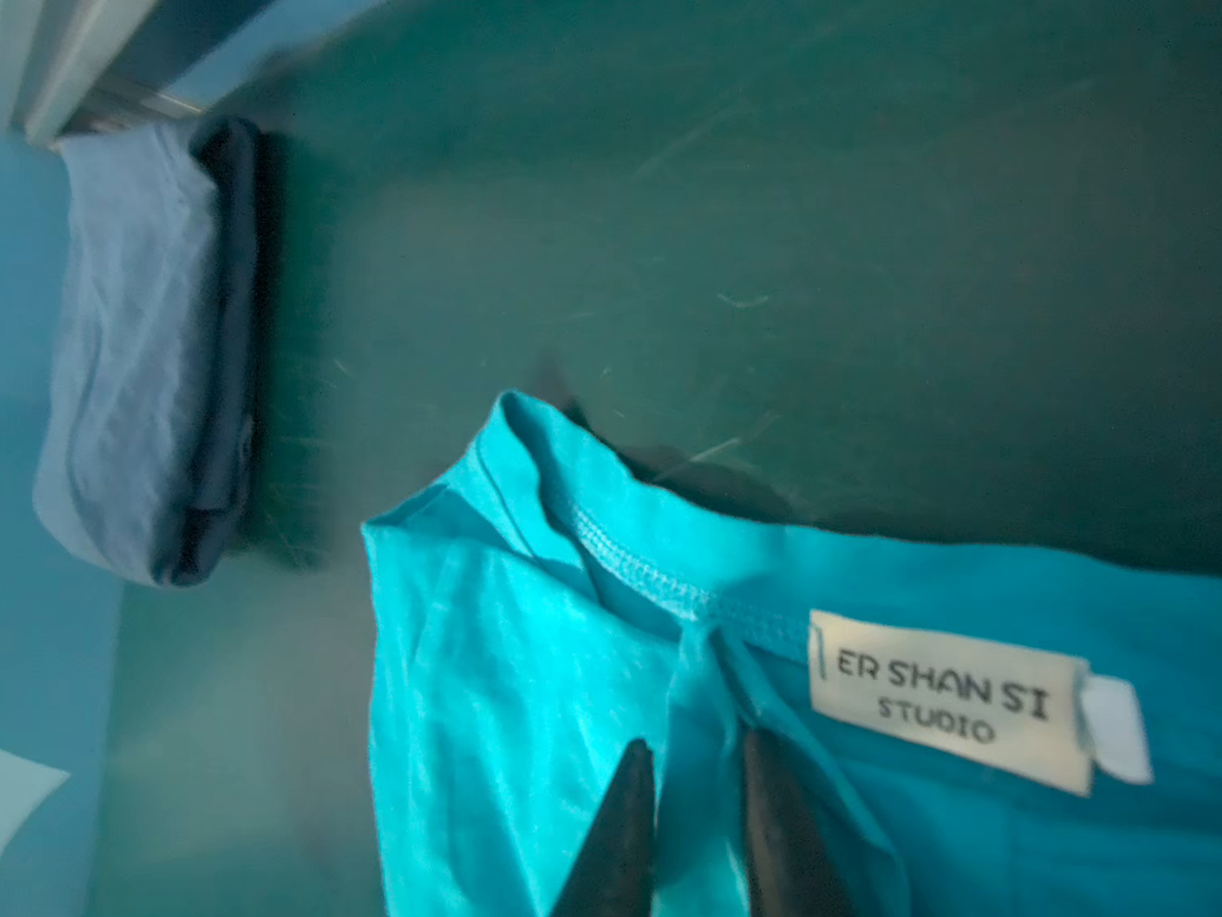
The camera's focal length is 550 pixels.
- Give the pixel coordinates of a label.
- <948, 701>
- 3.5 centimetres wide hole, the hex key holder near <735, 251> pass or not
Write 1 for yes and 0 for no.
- not in the image
